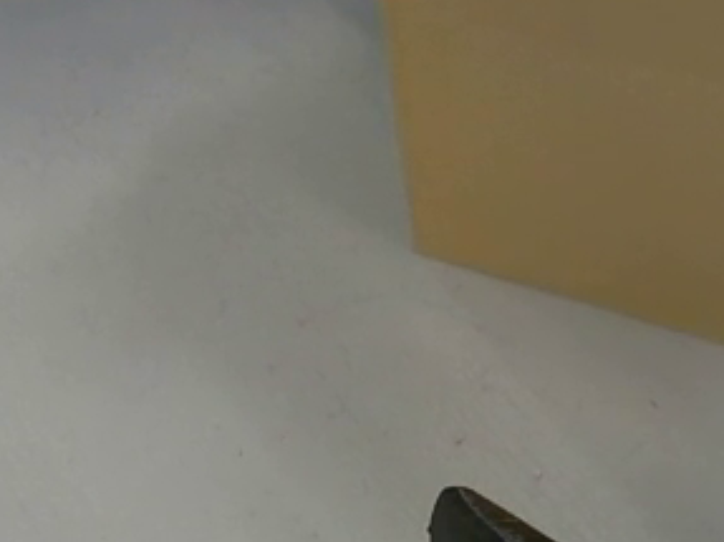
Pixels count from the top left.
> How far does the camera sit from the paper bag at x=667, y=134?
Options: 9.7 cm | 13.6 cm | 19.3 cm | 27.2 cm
27.2 cm
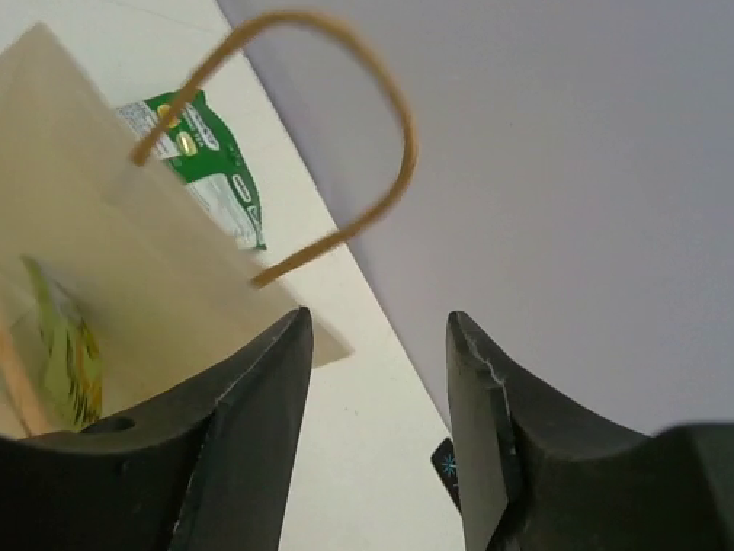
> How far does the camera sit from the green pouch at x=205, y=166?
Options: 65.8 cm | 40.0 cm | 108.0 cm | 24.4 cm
40.0 cm
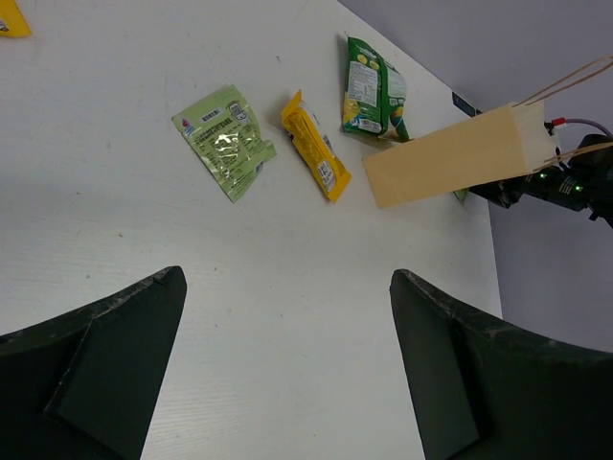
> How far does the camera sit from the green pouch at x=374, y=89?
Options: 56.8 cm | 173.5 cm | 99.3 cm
56.8 cm
